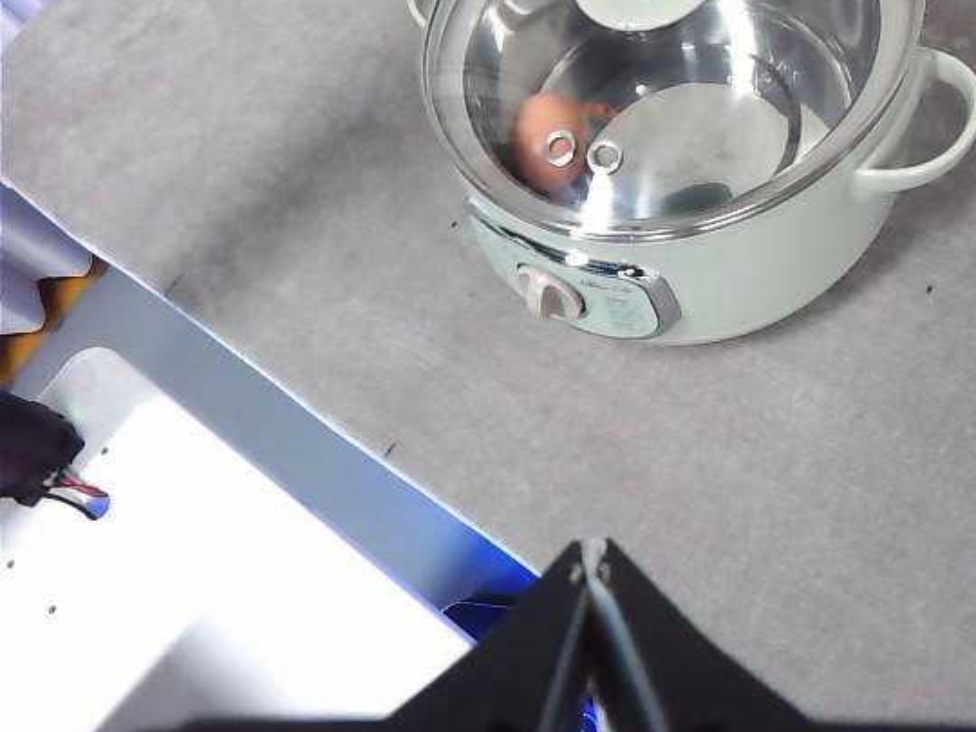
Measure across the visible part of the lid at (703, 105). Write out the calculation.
True span ≈ 21.6 cm
Edges: (429, 105), (886, 105)
Span in pixels = 886 − 429 = 457 px
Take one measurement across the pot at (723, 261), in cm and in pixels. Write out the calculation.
True span ≈ 22.9 cm
Edges: (452, 159), (962, 159)
Span in pixels = 962 − 452 = 510 px
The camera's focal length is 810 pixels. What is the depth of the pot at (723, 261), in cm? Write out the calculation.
Depth = focal length × true span ÷ span in pixels = 810 × 22.9 ÷ 510 = 36.4 cm
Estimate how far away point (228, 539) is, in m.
0.57
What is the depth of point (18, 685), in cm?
53.3
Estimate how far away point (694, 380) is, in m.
0.47
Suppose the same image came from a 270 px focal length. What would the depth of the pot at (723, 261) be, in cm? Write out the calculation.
Depth = focal length × true span ÷ span in pixels = 270 × 22.9 ÷ 510 = 12.1 cm
